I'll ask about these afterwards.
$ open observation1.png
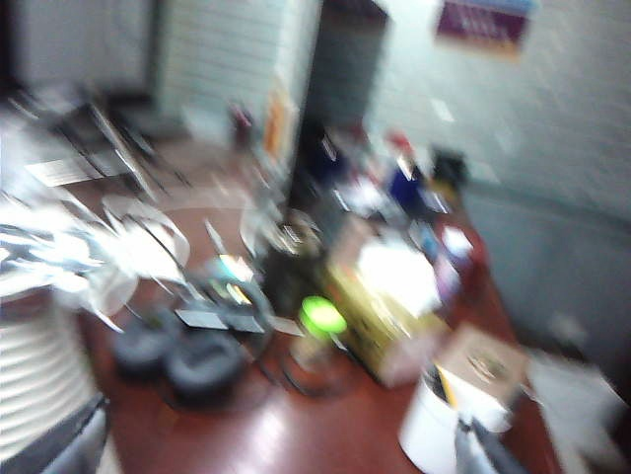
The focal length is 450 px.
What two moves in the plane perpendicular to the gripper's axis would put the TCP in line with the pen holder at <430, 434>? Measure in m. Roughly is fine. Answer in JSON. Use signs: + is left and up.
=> {"left_m": -0.12, "up_m": -0.33}
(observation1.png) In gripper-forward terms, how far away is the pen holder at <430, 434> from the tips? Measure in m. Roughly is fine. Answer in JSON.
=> {"value_m": 0.25}
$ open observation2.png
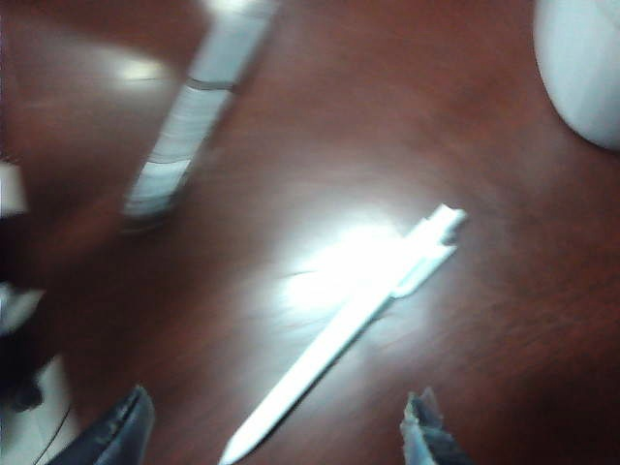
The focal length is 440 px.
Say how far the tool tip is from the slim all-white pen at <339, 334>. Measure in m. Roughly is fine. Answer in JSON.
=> {"value_m": 0.10}
